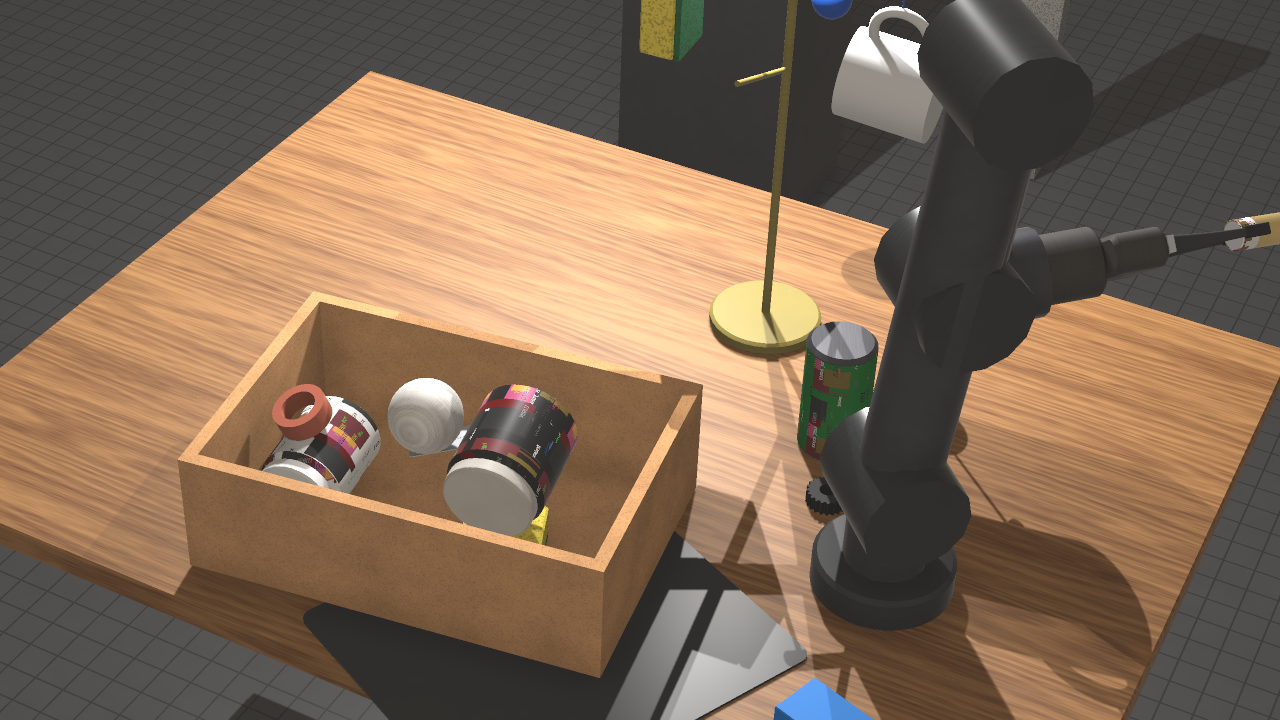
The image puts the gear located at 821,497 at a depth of 2.00 metres.
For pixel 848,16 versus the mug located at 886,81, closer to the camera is the mug located at 886,81.
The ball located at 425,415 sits 1.90 metres from the camera.
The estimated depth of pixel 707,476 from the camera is 2.04 metres.
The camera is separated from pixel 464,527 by 1.79 metres.
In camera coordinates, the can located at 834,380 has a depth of 2.00 metres.
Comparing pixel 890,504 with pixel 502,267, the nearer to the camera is pixel 890,504.
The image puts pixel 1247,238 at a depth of 1.79 metres.
